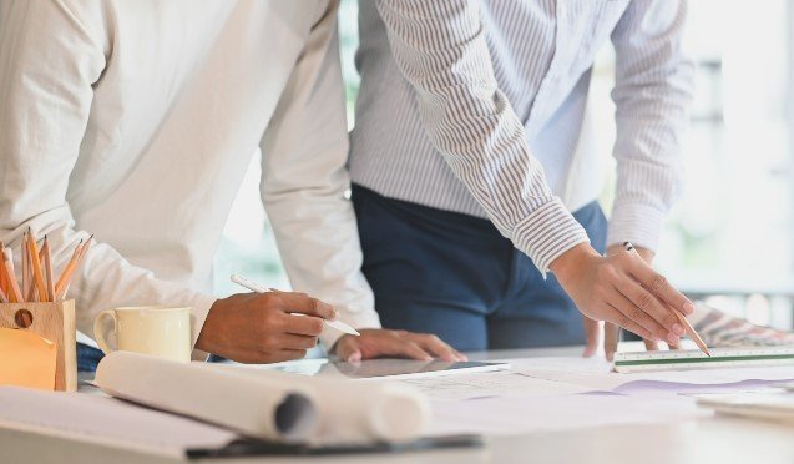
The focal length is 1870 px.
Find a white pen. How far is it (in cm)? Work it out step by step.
Pixel: (263, 290)
Endpoints: (232, 276), (359, 334)
Size in the image = √((359 - 232)² + (334 - 276)²) = 140 px
Real size ≈ 16.2 cm
Depth = focal length × real size / size in the image = 1870 × 16.2 / 140 = 216.4 cm
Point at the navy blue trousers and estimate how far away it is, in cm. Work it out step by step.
Pixel: (463, 276)
Endpoints: (360, 238), (580, 318)
Size in the image = √((580 - 360)² + (318 - 238)²) = 234 px
Real size ≈ 33.5 cm
Depth = focal length × real size / size in the image = 1870 × 33.5 / 234 = 267.7 cm
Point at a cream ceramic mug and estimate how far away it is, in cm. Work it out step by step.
Pixel: (147, 331)
Endpoints: (94, 326), (190, 334)
Size in the image = √((190 - 94)² + (334 - 326)²) = 96 px
Real size ≈ 10.6 cm
Depth = focal length × real size / size in the image = 1870 × 10.6 / 96 = 206.5 cm
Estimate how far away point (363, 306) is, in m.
2.57
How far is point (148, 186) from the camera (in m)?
2.46
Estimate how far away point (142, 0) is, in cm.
237.4
